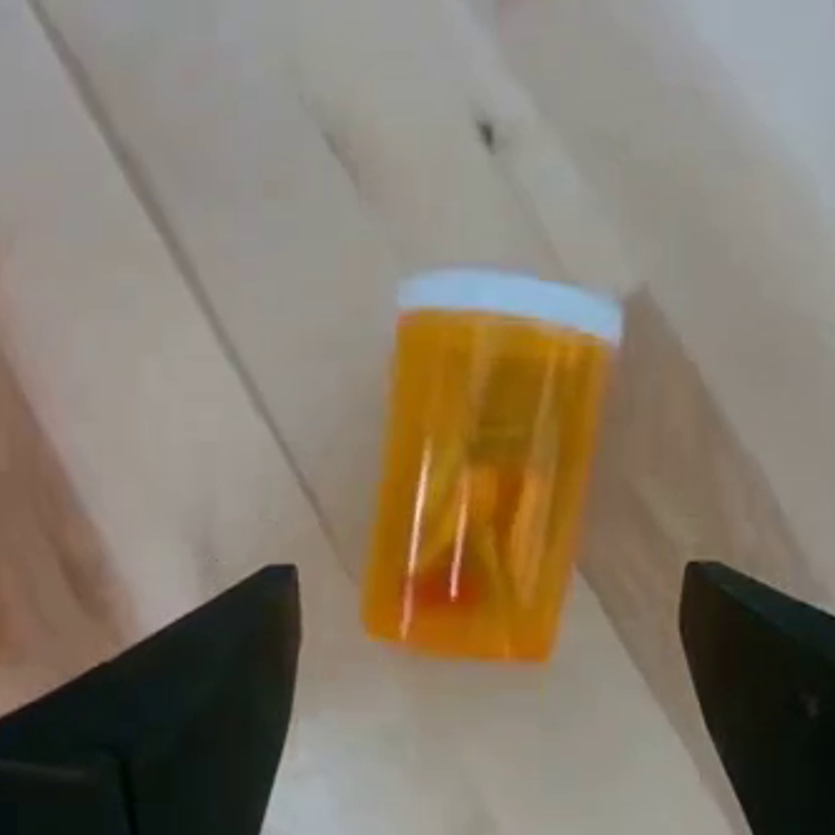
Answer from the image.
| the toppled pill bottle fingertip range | 4.6 cm. |
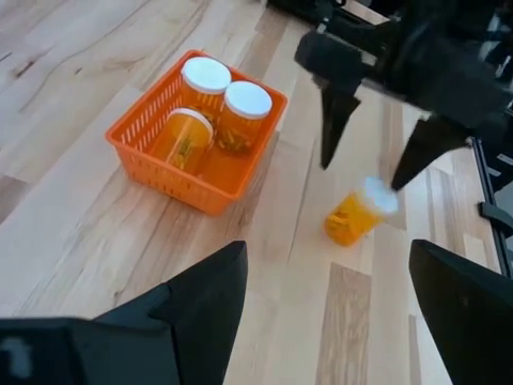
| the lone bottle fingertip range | 21.8 cm. |
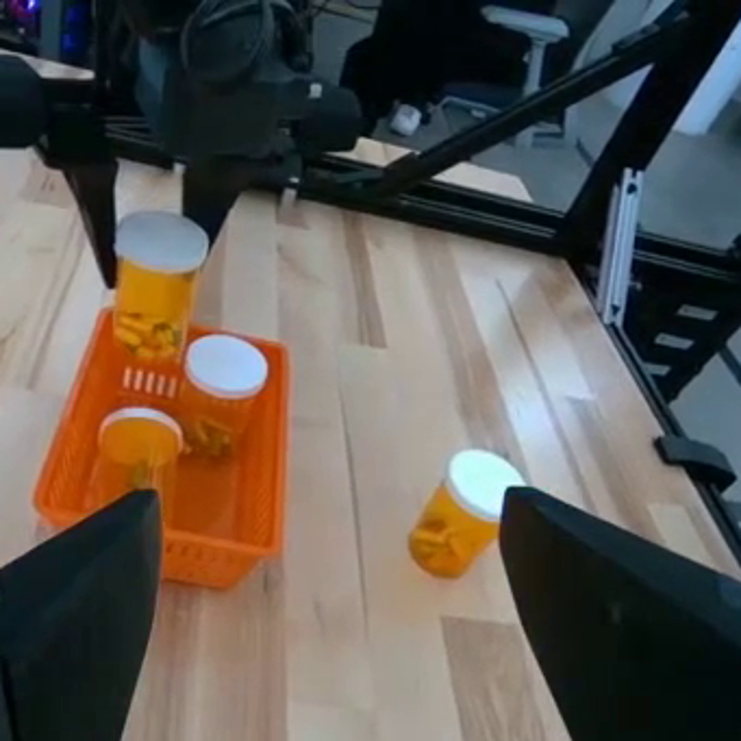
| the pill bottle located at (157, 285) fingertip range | 24.2 cm. |
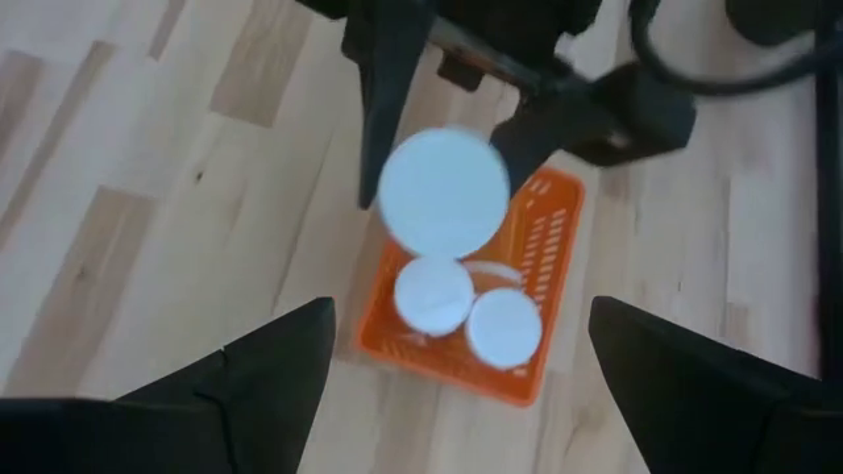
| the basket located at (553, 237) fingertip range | 19.8 cm. |
